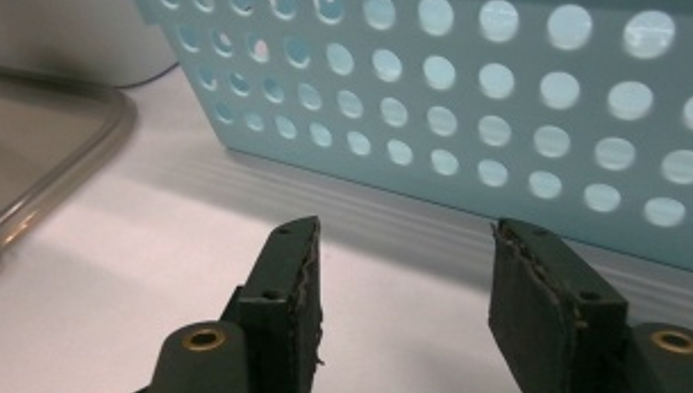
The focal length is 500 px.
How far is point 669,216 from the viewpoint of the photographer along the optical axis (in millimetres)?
122

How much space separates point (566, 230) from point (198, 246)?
121 millimetres

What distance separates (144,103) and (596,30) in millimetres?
216

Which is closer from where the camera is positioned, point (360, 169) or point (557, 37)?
point (557, 37)

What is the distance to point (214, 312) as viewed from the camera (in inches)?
5.97

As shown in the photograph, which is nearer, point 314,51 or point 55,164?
point 314,51

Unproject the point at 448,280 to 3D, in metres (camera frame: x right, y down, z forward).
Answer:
(0.030, 0.025, 0.144)

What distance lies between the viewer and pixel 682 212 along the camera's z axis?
4.67 inches

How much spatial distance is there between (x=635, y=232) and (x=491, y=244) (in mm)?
39

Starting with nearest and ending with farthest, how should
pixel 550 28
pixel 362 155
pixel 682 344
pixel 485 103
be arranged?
pixel 682 344, pixel 550 28, pixel 485 103, pixel 362 155

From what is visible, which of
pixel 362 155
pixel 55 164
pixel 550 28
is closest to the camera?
pixel 550 28

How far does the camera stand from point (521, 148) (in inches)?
5.15

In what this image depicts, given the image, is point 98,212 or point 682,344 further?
point 98,212

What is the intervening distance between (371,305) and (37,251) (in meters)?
0.13

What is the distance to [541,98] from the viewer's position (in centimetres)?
11.8

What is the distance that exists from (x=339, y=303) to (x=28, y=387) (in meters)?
0.09

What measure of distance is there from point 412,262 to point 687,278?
7.6 cm

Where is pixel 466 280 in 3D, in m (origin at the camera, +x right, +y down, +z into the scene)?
(0.036, 0.025, 0.143)

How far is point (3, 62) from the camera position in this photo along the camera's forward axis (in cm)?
29.6

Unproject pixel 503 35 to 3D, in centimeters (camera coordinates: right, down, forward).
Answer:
(3.5, -3.6, 11.2)

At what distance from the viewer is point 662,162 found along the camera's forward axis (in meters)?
0.11

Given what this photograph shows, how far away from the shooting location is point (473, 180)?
148 mm

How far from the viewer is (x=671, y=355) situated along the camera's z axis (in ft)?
0.19
